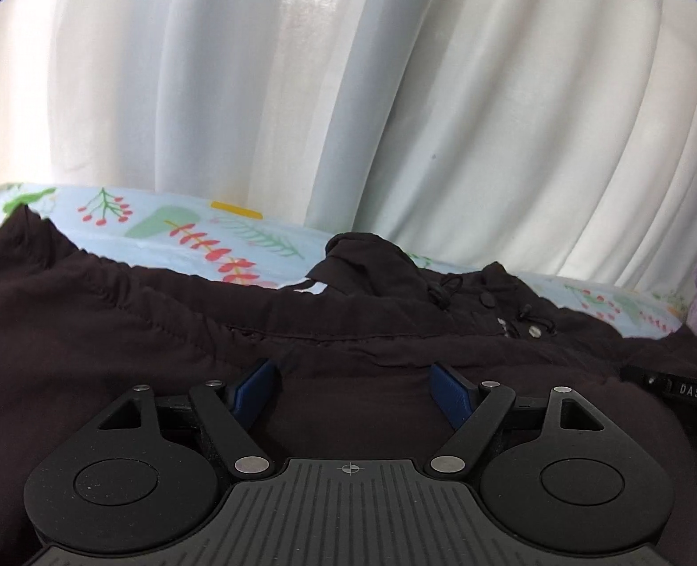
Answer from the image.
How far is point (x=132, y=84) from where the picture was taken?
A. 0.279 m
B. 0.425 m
A
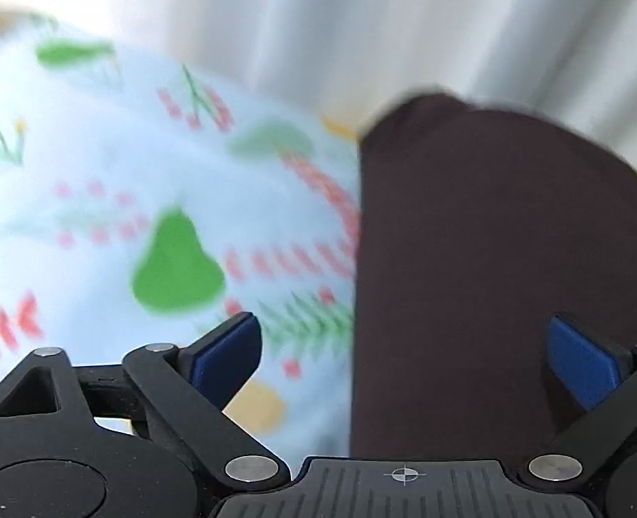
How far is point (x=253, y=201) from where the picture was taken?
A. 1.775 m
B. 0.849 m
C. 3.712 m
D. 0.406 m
D
